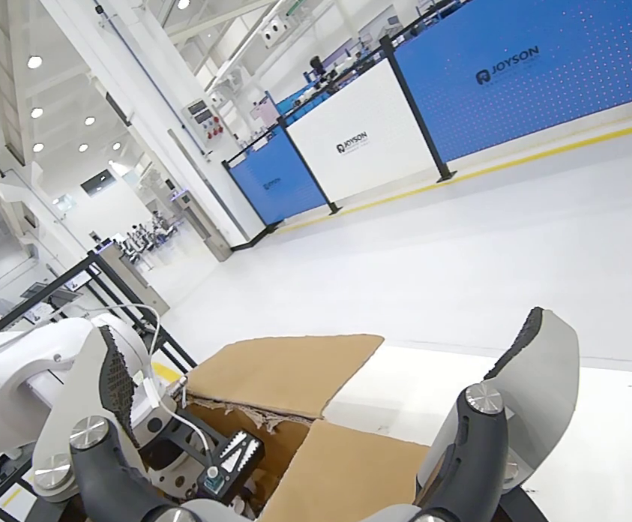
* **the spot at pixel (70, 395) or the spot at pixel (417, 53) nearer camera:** The spot at pixel (70, 395).
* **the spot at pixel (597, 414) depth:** 0.31 metres.
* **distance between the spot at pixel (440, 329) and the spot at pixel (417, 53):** 2.08 metres.
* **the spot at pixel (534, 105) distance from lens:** 2.32 metres.
